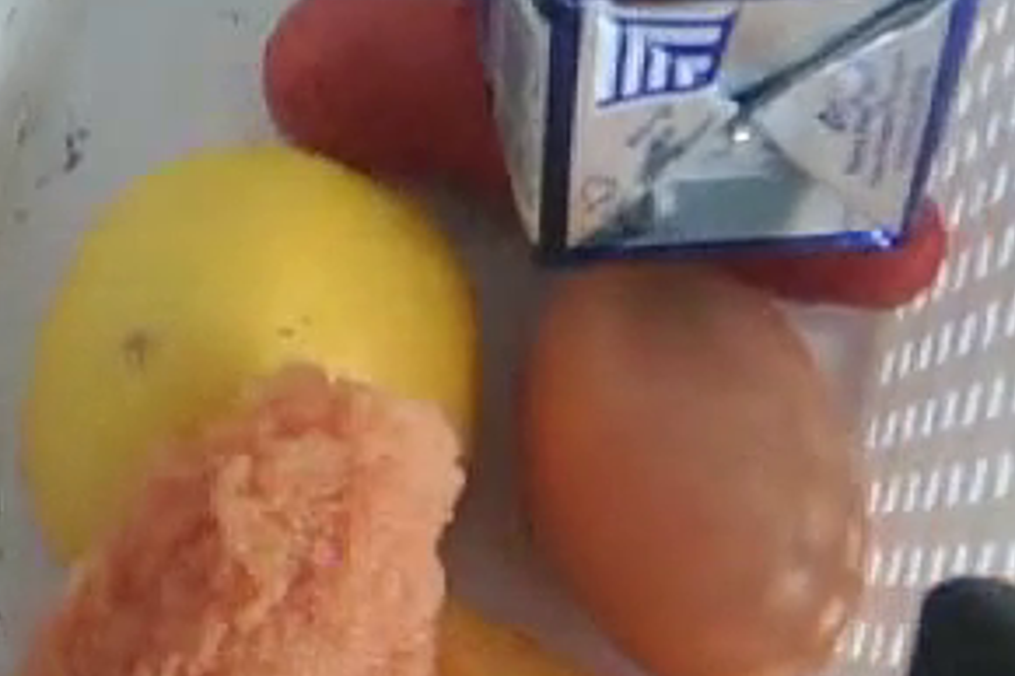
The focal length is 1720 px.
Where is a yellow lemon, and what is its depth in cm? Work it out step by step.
Pixel: (243, 260)
Opposite edges: (31, 387), (457, 261)
Size in the image = sqrt((457 - 31)^2 + (387 - 261)^2) = 444 px
Real size ≈ 5.4 cm
Distance from the camera = focal length * real size / size in the image = 1720 * 5.4 / 444 = 20.9 cm
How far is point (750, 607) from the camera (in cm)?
20.6
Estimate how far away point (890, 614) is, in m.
0.208
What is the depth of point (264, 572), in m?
0.170
